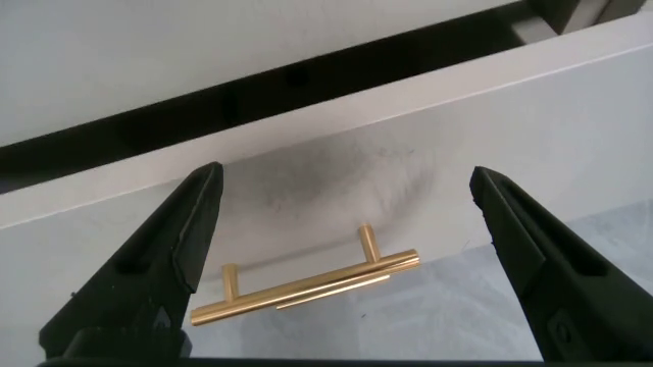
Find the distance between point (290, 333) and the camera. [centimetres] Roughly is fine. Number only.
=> 62
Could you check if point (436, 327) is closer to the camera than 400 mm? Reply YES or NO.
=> NO
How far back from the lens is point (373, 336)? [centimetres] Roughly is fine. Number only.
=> 59
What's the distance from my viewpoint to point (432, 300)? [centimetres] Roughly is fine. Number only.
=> 58
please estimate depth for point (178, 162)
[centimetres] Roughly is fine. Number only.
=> 15
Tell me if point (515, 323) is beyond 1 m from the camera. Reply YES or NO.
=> NO
